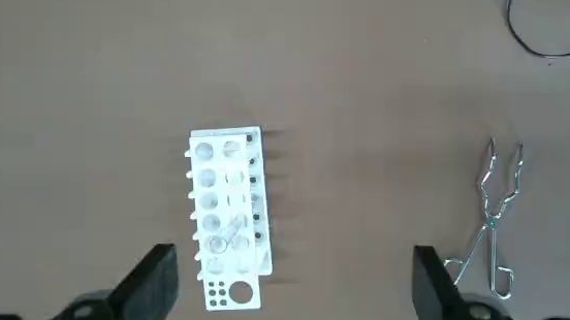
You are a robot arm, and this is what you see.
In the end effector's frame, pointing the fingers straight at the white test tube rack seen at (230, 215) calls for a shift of 10.6 cm to the left and 10.7 cm down.
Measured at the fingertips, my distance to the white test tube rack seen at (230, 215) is 35.8 cm.
